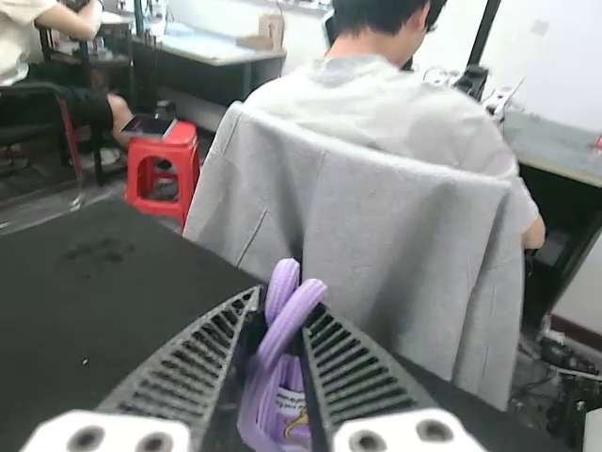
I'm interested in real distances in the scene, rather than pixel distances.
The estimated distance from the spot at pixel x=546, y=29 to the spot at pixel x=178, y=299 is 1973 mm.
From the lens, the spot at pixel x=245, y=261 is about 754 mm away.
The spot at pixel x=553, y=149 has a depth from the camera of 1615 mm.
As the crow flies, the spot at pixel x=527, y=157 to the spot at pixel x=245, y=261 is 1226 mm.
